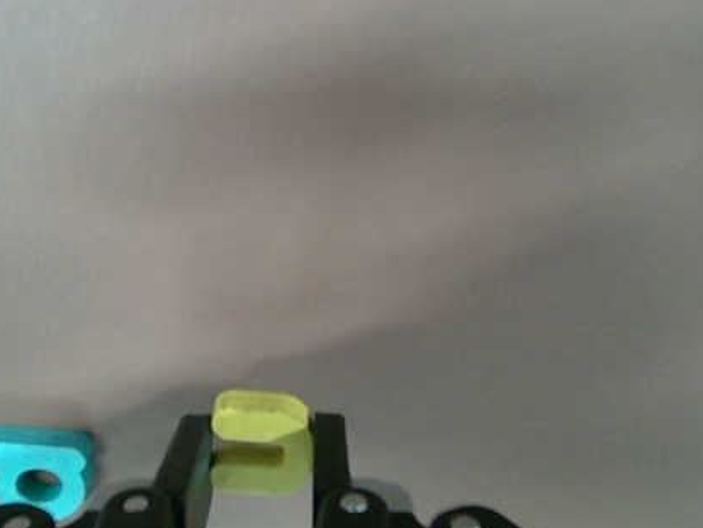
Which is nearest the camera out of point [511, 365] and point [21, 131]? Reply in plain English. point [21, 131]
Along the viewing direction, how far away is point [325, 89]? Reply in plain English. 15.9 centimetres, roughly.
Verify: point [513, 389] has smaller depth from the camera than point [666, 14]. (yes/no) No.
